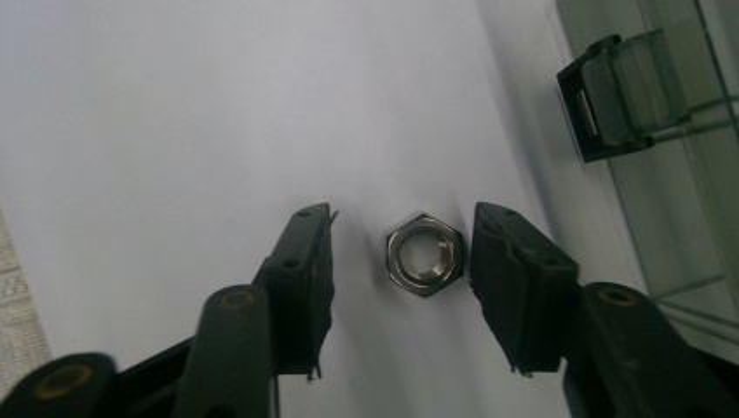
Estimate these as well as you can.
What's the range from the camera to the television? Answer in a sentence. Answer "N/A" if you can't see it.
N/A

Of pixel (469, 150) and pixel (567, 274), which lies nearer to the camera? Answer in a sentence.
Out of pixel (469, 150) and pixel (567, 274), closest to the camera is pixel (567, 274).

What's the length of the vector from pixel (28, 335) to pixel (588, 145)? Answer in a sentence.
As the crow flies, pixel (28, 335) to pixel (588, 145) is 17.5 cm.

